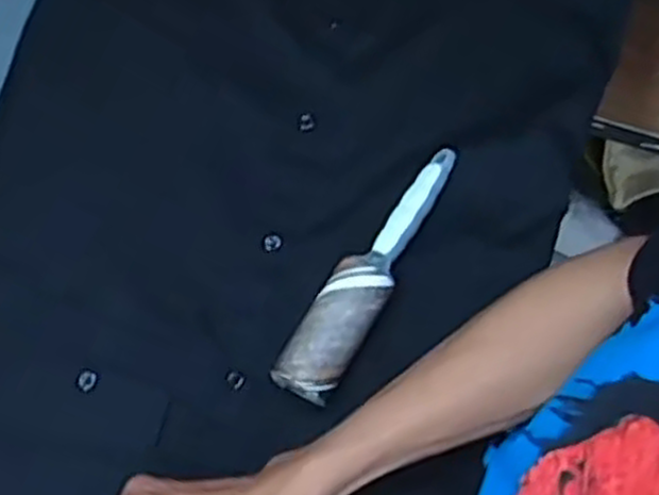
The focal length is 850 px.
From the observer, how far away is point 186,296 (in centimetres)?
65.9

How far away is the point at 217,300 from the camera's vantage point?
657mm

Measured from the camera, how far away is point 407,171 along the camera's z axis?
68.2cm

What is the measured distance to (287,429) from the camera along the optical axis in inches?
24.14

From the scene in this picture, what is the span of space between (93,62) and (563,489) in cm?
51.4

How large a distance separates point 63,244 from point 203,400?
170 mm

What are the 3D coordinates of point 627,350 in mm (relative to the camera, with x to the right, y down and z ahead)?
(151, 52, 423)

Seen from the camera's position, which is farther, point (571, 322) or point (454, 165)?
point (454, 165)

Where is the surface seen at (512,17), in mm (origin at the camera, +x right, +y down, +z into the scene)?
(158, -198, 734)

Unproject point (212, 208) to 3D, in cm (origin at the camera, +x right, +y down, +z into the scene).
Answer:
(-9.3, -3.1, 68.3)

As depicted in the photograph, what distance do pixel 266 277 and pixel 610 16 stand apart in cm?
37.8

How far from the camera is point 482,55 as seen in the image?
2.346 ft

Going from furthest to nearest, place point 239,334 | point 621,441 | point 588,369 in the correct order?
point 239,334 → point 588,369 → point 621,441

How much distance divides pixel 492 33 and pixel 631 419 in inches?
16.48

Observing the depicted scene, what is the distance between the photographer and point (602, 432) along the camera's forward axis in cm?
41.7

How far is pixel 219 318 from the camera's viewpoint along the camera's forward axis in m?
0.65

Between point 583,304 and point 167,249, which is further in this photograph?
point 167,249

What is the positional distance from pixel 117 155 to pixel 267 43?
16.1 cm

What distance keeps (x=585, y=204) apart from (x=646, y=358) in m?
1.24

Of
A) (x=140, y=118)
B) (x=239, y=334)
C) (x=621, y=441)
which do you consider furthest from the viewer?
(x=140, y=118)

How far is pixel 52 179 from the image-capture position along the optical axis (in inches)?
27.14

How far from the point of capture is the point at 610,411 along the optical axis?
41.4 cm
